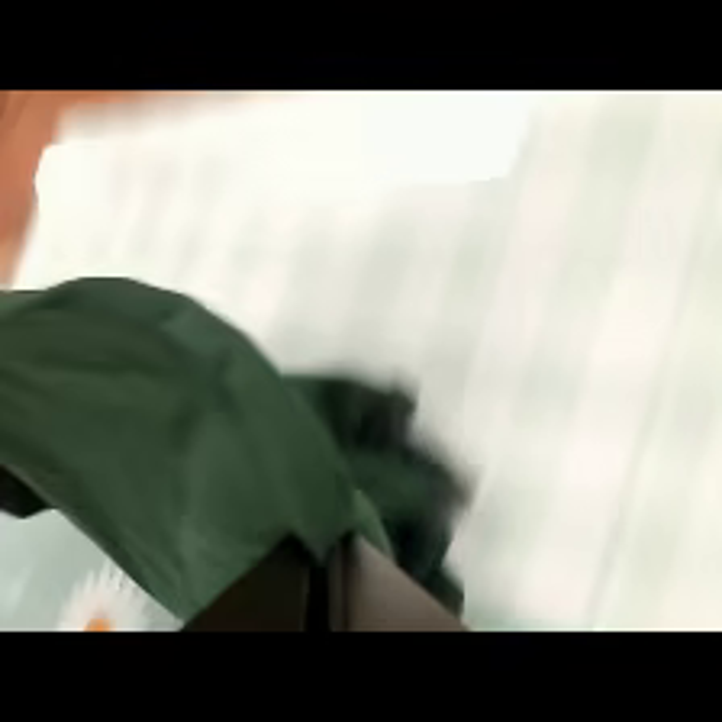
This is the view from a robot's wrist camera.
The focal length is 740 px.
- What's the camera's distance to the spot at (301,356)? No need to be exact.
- ~0.60 m
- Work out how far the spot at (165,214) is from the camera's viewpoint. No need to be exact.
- ~0.76 m
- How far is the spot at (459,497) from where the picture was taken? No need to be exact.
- ~0.49 m
